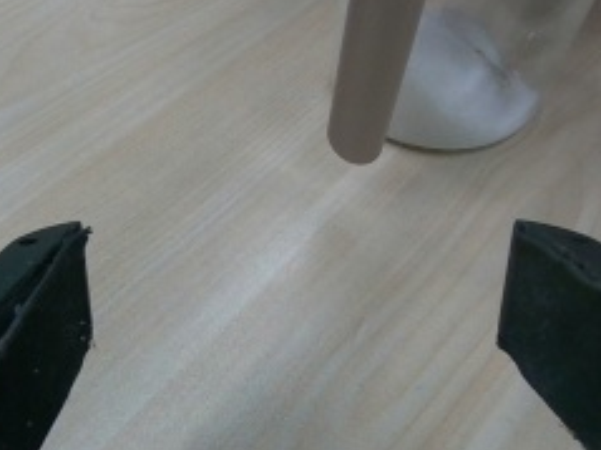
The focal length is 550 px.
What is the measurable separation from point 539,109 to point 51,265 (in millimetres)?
197

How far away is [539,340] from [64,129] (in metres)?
0.177

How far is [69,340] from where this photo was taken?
8.6 centimetres

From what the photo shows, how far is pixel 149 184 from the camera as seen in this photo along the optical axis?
0.188 m

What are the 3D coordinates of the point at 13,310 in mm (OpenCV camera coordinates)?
(-38, 11, 70)

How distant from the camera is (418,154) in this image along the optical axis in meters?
0.202

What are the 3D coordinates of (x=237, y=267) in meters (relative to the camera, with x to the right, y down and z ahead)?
(-0.020, 0.013, 0.170)

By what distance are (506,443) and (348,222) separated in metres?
0.078

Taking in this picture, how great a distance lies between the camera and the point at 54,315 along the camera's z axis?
8.0cm

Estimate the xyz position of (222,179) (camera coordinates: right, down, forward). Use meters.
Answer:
(-0.028, -0.016, 0.191)

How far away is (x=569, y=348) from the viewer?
8.3 centimetres

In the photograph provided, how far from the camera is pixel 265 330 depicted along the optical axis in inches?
6.25

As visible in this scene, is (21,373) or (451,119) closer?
(21,373)

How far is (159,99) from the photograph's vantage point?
21.2cm

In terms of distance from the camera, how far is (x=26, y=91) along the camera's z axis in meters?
0.210

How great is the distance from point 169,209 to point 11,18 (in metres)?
0.139

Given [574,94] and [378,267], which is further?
[574,94]

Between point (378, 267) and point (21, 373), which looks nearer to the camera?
point (21, 373)

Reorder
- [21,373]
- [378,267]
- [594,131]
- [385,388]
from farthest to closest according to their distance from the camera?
[594,131] > [378,267] > [385,388] > [21,373]

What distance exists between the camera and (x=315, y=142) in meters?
0.204

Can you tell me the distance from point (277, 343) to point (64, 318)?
0.269ft

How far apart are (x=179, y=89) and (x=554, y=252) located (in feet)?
0.551

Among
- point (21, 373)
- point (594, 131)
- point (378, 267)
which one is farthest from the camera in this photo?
point (594, 131)
